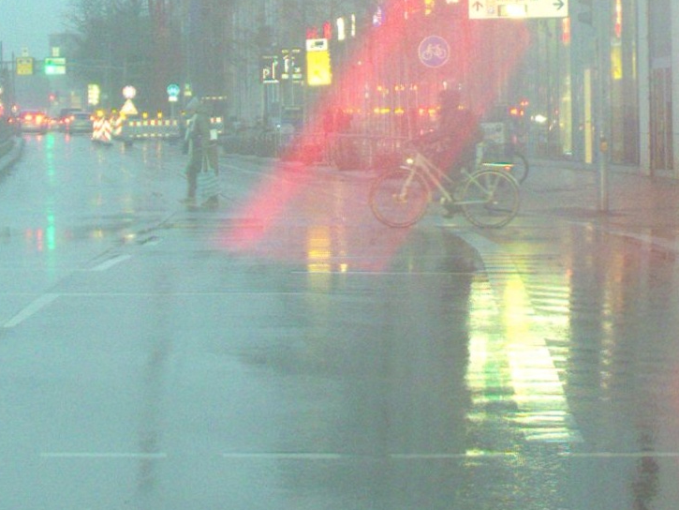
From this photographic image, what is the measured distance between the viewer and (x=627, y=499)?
5695 centimetres

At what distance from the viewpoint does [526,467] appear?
57.1m

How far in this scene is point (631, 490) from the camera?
5678 centimetres

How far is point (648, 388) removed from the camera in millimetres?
56971

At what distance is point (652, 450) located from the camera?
56.7 m

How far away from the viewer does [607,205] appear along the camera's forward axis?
56975 mm

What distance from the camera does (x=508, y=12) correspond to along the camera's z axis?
2238 inches

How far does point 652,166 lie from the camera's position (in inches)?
2239

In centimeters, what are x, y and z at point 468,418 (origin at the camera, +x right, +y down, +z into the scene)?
(229, 287, 5701)

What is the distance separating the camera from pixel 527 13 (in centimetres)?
5670
